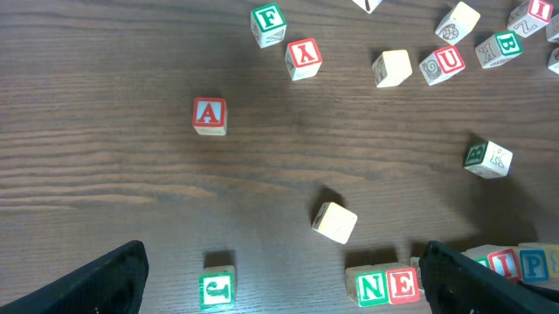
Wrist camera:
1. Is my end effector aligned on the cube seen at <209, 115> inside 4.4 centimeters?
No.
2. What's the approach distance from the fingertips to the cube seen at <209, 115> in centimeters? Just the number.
19.4
